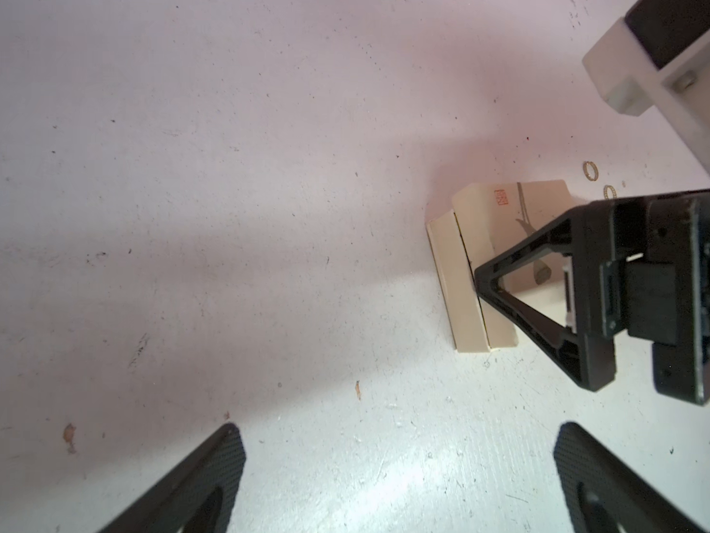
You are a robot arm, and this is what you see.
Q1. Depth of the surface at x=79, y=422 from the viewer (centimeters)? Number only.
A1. 15.0

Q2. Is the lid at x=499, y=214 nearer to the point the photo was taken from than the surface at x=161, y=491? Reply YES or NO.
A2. NO.

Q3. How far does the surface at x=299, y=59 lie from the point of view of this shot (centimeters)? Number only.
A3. 21.5

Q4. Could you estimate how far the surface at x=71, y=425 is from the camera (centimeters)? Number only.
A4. 14.9

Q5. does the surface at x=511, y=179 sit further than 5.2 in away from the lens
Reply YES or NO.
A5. YES.

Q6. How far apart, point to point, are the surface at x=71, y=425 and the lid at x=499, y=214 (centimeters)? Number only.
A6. 22.2

